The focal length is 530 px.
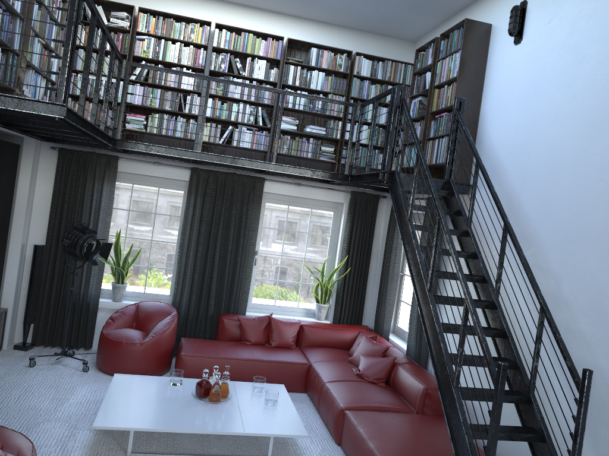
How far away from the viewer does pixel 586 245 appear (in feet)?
11.9

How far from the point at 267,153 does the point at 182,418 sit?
334 cm

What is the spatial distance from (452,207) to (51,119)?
3.50 meters

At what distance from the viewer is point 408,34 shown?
696 centimetres

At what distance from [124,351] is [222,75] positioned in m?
3.44

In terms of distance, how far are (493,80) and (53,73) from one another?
386 centimetres

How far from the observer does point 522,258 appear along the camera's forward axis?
3.81 m

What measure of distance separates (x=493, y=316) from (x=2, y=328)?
520cm

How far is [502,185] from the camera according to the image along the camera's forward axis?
4.70 meters

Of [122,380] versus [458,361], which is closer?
[458,361]

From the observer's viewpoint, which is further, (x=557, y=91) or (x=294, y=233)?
(x=294, y=233)

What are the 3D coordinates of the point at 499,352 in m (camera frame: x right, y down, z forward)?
(1.46, 1.09, 3.94)

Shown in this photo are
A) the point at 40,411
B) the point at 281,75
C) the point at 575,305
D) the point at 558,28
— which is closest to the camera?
the point at 575,305

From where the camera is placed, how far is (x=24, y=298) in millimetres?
6278

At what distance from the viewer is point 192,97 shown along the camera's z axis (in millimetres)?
6368

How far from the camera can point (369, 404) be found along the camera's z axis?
4.83 m

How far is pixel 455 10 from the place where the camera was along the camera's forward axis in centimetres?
598

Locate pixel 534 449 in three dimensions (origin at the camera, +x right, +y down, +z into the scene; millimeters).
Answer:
(1502, 1589, 3442)

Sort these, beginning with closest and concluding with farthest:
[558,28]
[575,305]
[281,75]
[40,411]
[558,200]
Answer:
[575,305]
[558,200]
[558,28]
[40,411]
[281,75]

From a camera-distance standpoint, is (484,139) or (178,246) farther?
(178,246)

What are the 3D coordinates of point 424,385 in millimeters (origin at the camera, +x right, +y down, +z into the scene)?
(1111, 1659, 4885)

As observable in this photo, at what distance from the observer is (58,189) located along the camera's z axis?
20.5ft

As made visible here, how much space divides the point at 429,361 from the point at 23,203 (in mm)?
4853
